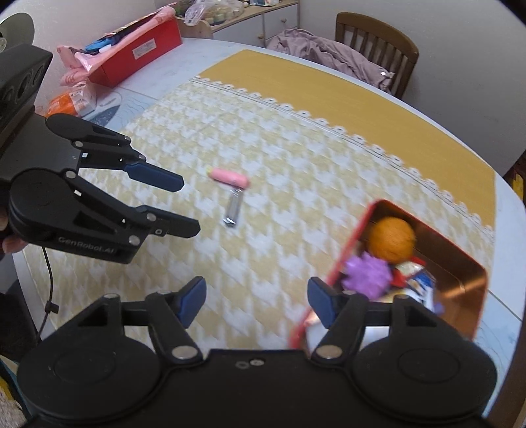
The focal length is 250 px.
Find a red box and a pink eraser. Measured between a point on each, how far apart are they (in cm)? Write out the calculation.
Red box: pixel (161, 39), depth: about 54.3 cm
Pink eraser: pixel (223, 175), depth: about 32.8 cm
Difference in the image plane: about 55.7 cm
Depth difference = 54.3 - 32.8 = 21.5 cm
Straight-line distance = sqrt(difference in the image plane^2 + depth difference^2) = sqrt(55.7^2 + 21.5^2) = 59.7 cm
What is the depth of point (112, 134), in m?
0.177
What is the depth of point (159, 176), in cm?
20.0
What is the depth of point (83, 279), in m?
0.282
